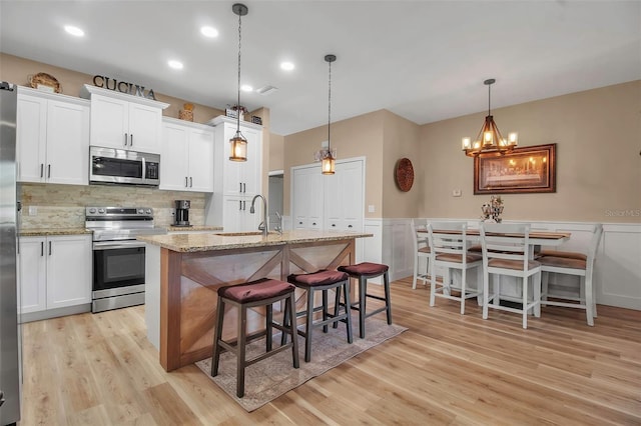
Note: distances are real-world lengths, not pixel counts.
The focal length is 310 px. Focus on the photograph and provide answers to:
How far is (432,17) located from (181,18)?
2.16 meters

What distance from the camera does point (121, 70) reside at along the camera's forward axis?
3.69 meters

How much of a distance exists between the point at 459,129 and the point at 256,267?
4406 mm

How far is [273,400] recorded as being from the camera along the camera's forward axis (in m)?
1.90

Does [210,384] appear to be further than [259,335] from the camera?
No

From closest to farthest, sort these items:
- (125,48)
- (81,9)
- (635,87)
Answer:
(81,9) → (125,48) → (635,87)

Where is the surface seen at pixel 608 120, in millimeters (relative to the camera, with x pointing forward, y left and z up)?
(4016, -3684, 1185)

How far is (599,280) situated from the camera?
158 inches

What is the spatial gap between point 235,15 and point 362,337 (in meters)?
3.00

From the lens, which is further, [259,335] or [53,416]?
[259,335]

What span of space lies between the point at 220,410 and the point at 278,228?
1573 millimetres

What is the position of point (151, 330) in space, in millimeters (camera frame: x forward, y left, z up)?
(2586, 1391, -970)

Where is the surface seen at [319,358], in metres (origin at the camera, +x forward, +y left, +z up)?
(2.42, 0.00, -1.12)

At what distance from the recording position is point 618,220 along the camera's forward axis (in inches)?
155

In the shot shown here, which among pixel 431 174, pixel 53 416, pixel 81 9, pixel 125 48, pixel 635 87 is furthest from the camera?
pixel 431 174

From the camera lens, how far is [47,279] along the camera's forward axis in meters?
3.21

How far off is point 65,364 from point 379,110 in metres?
4.78

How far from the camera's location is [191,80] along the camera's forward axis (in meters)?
3.96

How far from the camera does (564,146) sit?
171 inches

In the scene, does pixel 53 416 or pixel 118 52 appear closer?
pixel 53 416

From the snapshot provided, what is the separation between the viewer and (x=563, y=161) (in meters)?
4.34

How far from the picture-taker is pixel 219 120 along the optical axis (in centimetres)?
453

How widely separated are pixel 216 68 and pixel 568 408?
14.0 feet
